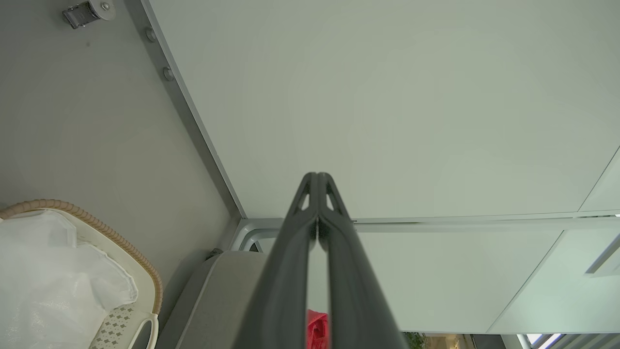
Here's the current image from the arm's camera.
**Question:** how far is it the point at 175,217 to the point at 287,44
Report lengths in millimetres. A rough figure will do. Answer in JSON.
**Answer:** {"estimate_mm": 543}

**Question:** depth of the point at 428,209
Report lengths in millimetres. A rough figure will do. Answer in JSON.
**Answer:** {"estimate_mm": 765}

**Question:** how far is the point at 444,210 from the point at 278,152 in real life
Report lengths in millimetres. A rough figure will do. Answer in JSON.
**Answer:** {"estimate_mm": 561}

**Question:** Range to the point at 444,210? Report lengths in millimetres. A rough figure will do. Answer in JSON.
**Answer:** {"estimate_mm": 758}

